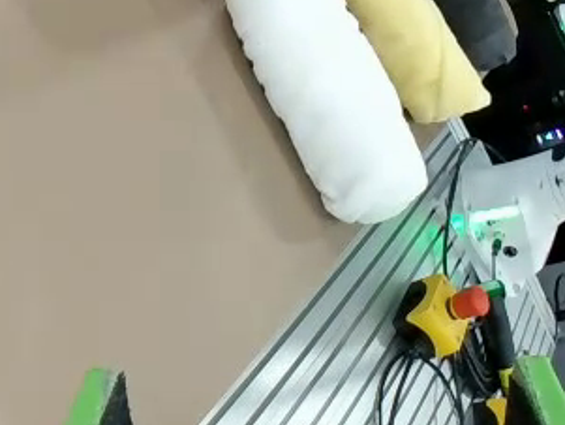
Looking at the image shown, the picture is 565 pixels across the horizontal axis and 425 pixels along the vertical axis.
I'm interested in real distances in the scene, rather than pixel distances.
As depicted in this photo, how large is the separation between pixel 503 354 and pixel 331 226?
0.52 metres

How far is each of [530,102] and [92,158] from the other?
1851 millimetres

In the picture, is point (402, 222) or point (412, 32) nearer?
point (412, 32)

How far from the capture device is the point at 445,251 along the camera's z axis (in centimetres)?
95.7

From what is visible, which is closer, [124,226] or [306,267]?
[124,226]

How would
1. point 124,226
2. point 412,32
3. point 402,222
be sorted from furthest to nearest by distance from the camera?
1. point 402,222
2. point 412,32
3. point 124,226

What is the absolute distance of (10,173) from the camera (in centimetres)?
34.0

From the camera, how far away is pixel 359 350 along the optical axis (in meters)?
0.75

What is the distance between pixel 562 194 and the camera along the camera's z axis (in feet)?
3.10

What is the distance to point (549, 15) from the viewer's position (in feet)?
5.83

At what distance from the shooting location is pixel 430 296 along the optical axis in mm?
818

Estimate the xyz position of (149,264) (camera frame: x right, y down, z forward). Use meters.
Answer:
(-0.078, 0.030, 0.393)

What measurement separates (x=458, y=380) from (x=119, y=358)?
2.095ft

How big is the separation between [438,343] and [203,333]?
0.46 metres

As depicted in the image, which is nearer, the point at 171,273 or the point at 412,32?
the point at 171,273

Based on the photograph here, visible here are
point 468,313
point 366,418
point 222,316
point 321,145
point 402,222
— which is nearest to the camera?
point 222,316

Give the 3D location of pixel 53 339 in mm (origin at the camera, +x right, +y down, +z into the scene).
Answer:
(-118, 65, 334)

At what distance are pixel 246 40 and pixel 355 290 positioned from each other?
14.89 inches

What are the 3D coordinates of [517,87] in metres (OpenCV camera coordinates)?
(0.718, -0.381, 1.980)

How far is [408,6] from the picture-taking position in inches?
24.00

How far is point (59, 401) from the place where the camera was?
1.064 ft

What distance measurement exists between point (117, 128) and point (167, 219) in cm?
6.3

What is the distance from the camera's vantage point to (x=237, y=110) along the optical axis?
0.49 m
